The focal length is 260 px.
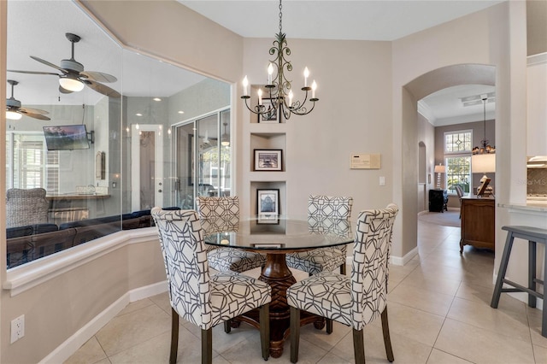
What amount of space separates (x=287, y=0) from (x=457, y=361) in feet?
11.3

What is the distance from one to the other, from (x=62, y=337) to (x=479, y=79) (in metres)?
5.00

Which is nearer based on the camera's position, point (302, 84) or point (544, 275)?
point (544, 275)

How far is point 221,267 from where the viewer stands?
2.27 metres

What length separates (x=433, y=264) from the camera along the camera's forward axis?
11.7 ft

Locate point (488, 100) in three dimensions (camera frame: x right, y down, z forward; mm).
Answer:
(5921, -2248, 7137)

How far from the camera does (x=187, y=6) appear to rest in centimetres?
284

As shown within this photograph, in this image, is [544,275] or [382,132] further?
[382,132]

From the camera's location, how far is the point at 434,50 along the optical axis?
10.6ft

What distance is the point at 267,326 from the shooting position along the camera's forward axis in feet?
5.39

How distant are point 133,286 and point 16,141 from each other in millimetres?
1535

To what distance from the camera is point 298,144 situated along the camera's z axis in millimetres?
3504

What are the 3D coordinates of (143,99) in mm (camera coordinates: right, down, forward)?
(-1729, -1094, 3438)

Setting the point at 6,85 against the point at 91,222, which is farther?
the point at 91,222

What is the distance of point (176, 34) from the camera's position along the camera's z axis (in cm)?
277

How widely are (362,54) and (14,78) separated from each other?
3.63m

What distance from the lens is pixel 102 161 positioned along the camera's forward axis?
9.23 feet

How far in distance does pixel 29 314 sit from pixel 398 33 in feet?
14.7

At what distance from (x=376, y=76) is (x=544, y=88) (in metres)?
1.69

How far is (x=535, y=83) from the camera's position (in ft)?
8.63

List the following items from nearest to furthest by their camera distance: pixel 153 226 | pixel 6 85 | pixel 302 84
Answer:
pixel 6 85 < pixel 153 226 < pixel 302 84

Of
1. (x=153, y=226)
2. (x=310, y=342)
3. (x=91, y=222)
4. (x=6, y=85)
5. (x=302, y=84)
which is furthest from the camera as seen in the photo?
(x=302, y=84)

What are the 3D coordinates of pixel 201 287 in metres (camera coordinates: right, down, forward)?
(-0.38, 0.56, 1.38)
